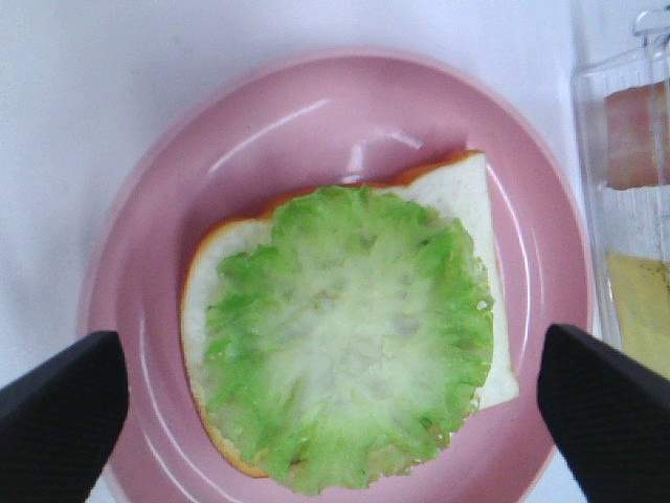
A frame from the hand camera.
Looking at this photo, what's the depth of the spot at (146, 405)? Reply in plain English.
Answer:
Its depth is about 7.2 inches.
Tell me how far into the scene the spot at (631, 463) sits, measured from the camera. Reply in plain English.
Answer:
I'd estimate 3.5 inches.
Is the spot at (406, 36) or is the spot at (624, 422) the farther one from the camera? Reply in plain English.
Answer:
I think the spot at (406, 36).
distance the spot at (146, 405) and the spot at (406, 36)
Reply in plain English.
Answer:
Roughly 7.0 inches.
How much further from the lens than the spot at (73, 486) is the spot at (41, 191)? Reply in plain English.
Answer:
3.1 inches farther.
